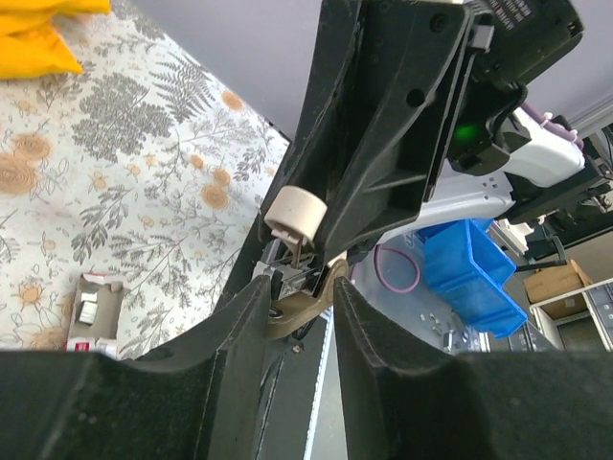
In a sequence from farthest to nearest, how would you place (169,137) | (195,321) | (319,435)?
1. (169,137)
2. (319,435)
3. (195,321)

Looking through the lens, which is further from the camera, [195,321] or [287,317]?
[195,321]

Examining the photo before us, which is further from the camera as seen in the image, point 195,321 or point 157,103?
point 157,103

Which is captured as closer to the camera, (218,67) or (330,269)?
(330,269)

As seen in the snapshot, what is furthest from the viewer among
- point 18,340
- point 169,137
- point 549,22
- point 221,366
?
point 169,137

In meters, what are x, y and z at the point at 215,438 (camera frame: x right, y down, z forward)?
(-0.017, 0.037, 0.067)

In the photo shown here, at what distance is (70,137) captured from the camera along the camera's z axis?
0.40 metres

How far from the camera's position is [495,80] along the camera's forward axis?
237 millimetres

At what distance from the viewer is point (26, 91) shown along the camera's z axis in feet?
1.27

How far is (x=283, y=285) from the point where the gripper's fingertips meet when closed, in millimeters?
8

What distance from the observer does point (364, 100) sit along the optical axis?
0.20 meters

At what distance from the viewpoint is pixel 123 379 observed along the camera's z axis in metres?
0.04

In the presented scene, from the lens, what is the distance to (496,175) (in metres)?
0.48

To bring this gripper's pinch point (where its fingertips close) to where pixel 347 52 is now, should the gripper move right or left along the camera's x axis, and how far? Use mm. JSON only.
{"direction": "right", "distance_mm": 22}

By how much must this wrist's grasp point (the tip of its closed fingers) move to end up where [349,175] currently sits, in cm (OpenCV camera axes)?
(2.0, -4.3, 0.4)

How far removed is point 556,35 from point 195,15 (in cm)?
58.8

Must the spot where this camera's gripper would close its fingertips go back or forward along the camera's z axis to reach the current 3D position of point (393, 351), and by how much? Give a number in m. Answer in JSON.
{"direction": "back", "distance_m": 0.074}

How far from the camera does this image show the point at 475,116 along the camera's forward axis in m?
0.28

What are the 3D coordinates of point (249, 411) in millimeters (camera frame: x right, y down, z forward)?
(-16, 46, 97)

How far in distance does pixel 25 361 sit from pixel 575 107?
2.651 feet

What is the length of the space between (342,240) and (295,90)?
60.6 centimetres

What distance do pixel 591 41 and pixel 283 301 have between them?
0.69 metres

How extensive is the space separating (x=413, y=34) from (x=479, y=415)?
16.7cm

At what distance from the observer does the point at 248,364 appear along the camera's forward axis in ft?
0.31

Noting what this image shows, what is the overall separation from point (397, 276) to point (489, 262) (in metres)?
0.29

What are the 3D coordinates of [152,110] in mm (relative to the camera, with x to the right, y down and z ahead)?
(-209, -166, 496)

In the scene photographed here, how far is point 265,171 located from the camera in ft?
1.97
